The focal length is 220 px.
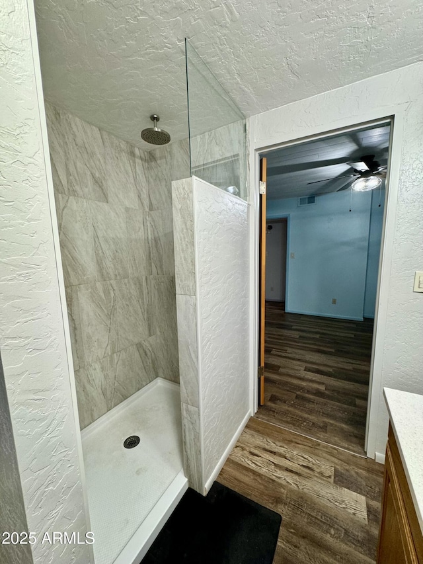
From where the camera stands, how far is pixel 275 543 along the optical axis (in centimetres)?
107

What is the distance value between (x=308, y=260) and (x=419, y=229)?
3.50 meters

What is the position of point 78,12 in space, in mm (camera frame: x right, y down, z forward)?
(-541, -1095, 880)

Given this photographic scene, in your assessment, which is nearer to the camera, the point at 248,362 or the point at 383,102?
the point at 383,102

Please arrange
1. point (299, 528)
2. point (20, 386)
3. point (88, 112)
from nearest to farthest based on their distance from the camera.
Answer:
point (20, 386) → point (299, 528) → point (88, 112)

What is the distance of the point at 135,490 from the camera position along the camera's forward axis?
50.8 inches

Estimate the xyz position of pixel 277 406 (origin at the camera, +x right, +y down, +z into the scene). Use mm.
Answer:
(617, 1154, 2014)

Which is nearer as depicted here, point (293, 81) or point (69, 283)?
point (293, 81)

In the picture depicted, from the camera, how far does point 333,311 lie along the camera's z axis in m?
4.46

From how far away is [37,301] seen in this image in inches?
22.0

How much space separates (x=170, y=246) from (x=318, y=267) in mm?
3558

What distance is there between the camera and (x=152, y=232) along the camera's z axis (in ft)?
7.19

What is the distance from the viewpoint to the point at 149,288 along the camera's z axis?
2.23 metres

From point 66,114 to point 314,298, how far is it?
4718 mm

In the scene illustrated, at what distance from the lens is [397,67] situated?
1.18m

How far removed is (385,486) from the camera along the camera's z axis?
841mm

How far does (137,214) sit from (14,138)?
161 cm

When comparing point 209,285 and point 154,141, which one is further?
point 154,141

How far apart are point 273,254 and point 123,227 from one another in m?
4.87

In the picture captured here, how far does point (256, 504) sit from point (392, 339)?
4.15ft

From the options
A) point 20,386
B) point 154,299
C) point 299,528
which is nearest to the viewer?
point 20,386

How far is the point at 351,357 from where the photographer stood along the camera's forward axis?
2.86m

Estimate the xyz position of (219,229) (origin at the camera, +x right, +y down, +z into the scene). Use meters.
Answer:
(0.04, -0.31, 1.26)
